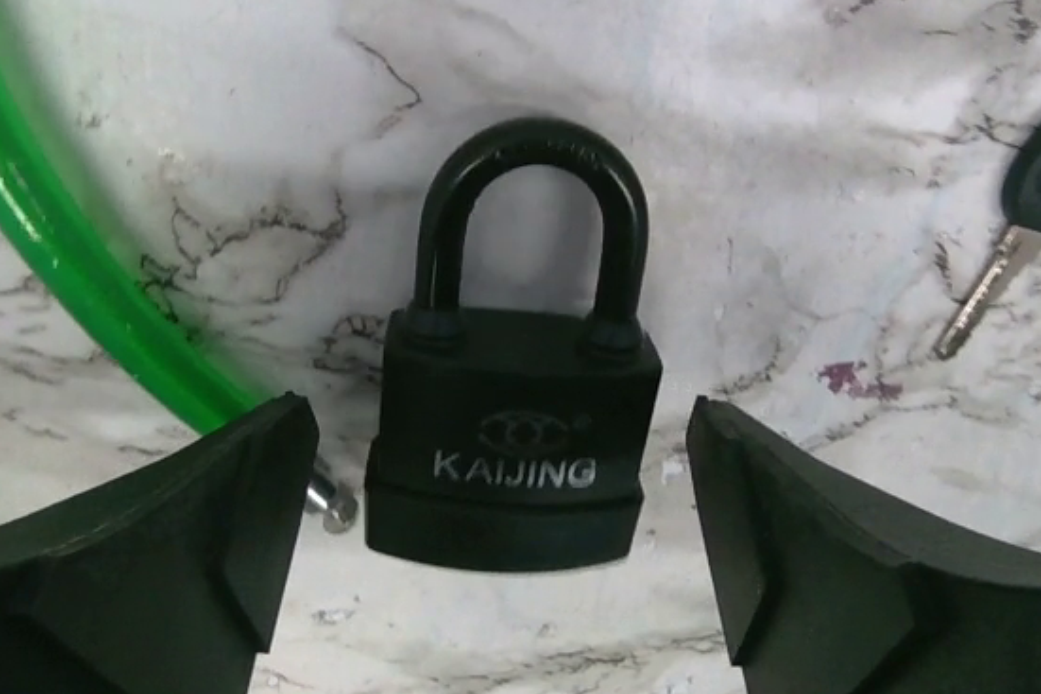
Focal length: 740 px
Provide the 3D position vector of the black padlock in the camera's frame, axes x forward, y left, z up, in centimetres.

(13.6, 0.3, -1.6)

